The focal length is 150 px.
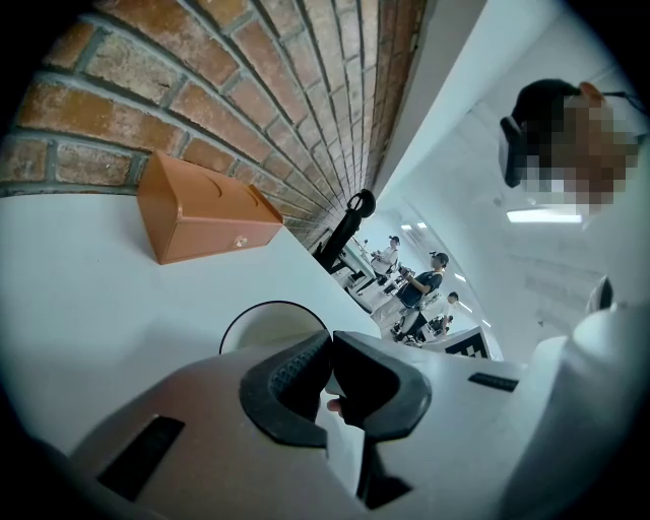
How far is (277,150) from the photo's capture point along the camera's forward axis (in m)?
0.313

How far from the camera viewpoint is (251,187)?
33.2 cm

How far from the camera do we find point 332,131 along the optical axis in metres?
0.387

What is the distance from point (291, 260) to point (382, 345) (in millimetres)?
352

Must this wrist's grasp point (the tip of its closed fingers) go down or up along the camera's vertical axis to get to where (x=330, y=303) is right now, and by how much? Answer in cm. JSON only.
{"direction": "down", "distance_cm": 6.9}

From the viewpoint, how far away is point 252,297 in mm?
216

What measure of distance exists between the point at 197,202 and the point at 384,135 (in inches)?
34.87

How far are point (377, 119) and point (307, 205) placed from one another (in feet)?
1.638

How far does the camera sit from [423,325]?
9.327 feet

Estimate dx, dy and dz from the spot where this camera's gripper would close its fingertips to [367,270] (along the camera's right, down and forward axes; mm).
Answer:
(444, 95, 1625)

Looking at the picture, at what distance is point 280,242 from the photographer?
1.419 ft

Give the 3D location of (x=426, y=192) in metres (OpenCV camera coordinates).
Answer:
(1.791, -1.199, 2.395)

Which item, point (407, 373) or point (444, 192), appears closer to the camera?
point (407, 373)

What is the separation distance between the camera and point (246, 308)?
194 mm

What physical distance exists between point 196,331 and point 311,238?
4.391 feet

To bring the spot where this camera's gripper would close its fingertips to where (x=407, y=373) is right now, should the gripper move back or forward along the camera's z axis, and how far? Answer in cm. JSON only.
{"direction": "back", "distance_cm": 5.6}

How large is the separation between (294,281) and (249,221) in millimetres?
168

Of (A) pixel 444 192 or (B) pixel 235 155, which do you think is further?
(A) pixel 444 192

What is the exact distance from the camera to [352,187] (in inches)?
42.91

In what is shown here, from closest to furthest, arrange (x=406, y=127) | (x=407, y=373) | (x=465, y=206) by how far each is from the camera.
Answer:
(x=407, y=373) → (x=406, y=127) → (x=465, y=206)

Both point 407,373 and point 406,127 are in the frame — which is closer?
point 407,373

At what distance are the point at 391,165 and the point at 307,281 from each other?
97.7cm

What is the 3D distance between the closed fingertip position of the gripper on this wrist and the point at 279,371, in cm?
5.9

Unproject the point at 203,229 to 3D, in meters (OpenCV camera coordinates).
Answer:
(-0.147, -0.034, 0.150)

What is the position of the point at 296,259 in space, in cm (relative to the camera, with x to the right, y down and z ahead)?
(-9.2, 0.5, 43.2)

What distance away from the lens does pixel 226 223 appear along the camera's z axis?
180 millimetres

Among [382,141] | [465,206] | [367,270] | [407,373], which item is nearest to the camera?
[407,373]
